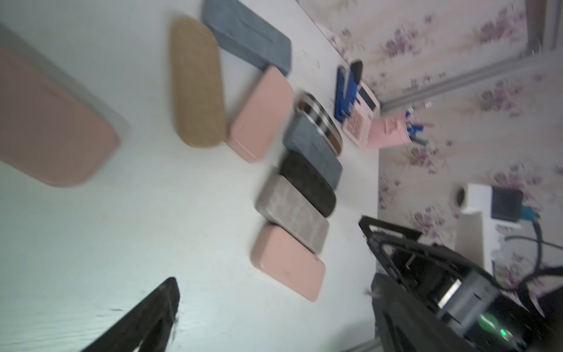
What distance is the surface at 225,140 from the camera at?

11.6 in

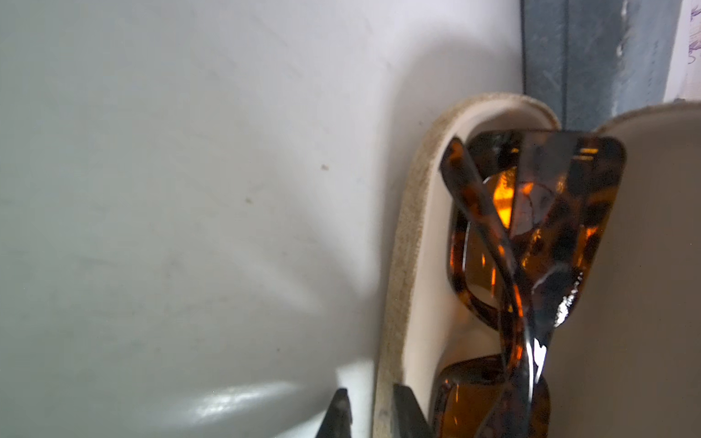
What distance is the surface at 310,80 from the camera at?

2.7 in

